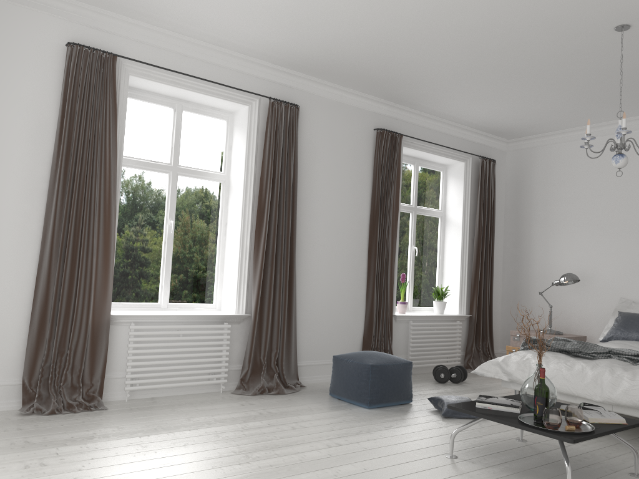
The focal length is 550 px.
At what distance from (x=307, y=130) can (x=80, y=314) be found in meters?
2.74

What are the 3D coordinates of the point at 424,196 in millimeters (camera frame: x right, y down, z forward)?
(1335, -546, 7069)

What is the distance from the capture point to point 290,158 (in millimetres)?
5249

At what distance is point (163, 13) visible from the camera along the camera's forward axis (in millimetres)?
4290

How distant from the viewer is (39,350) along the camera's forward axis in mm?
3946

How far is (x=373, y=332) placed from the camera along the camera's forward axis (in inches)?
232

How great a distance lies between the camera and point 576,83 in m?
5.27

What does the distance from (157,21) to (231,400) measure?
10.3ft

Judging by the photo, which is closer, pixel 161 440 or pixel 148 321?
pixel 161 440

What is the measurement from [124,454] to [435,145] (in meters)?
4.95

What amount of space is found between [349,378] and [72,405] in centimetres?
213

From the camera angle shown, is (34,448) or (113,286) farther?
(113,286)

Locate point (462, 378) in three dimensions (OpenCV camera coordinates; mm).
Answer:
(1518, 1479, 5867)

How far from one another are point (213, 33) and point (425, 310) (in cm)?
419

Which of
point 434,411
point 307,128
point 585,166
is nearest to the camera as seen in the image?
point 434,411

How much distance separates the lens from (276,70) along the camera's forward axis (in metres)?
5.27

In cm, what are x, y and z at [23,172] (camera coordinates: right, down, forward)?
(-214, -48, 400)

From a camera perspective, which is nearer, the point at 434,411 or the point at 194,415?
the point at 194,415

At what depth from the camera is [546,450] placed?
3.66 meters

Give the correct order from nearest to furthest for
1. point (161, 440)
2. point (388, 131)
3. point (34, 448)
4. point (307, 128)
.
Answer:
point (34, 448), point (161, 440), point (307, 128), point (388, 131)

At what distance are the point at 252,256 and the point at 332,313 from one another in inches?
43.9

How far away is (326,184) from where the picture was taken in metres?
5.67

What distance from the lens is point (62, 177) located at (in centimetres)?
407
